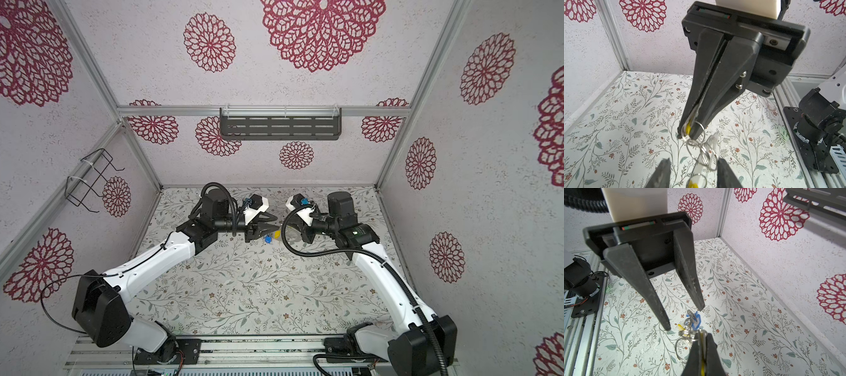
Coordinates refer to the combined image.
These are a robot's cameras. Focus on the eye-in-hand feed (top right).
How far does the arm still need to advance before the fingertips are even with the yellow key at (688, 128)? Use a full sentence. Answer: Only counting the approach direction, the yellow key at (688, 128) is forward of the fingertip plane by 21 mm.
